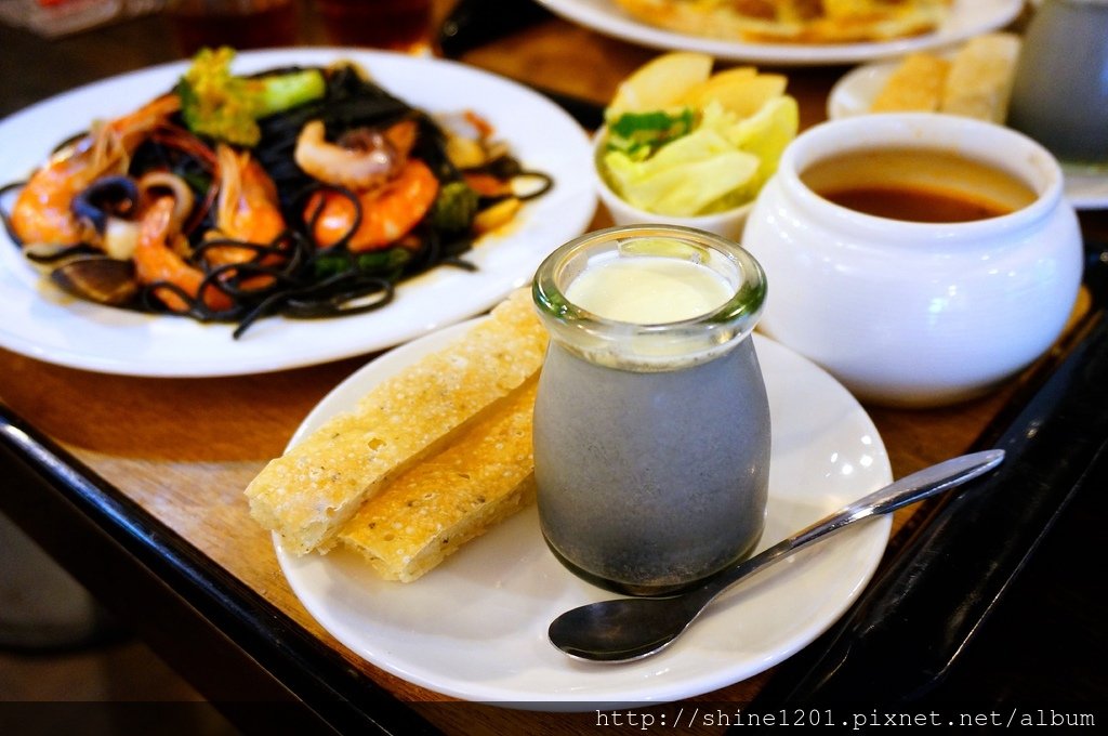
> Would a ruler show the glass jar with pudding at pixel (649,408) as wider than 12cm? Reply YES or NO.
NO
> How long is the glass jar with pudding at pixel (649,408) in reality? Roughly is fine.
9cm
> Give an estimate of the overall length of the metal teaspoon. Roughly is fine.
12cm
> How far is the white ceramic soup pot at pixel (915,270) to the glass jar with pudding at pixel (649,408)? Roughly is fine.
12cm
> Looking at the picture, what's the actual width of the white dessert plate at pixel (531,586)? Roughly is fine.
14cm
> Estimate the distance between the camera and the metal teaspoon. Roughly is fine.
33cm
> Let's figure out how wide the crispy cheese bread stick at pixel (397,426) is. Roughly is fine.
2cm
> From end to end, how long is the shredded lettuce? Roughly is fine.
7cm
